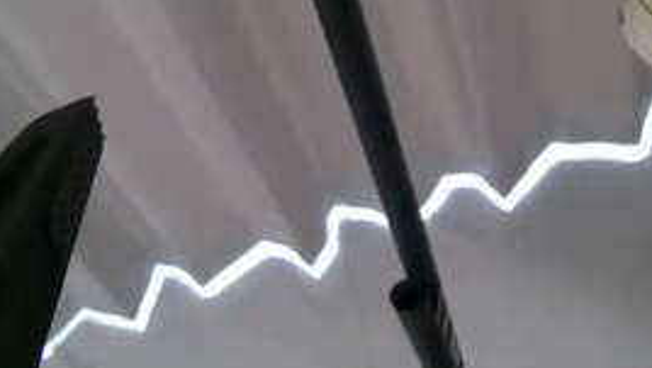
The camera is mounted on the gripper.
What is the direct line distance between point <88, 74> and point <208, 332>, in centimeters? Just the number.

53.2

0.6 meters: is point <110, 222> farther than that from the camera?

Yep

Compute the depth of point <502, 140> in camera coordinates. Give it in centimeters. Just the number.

130.9

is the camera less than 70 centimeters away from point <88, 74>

Nope

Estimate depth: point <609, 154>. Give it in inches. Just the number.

53.1

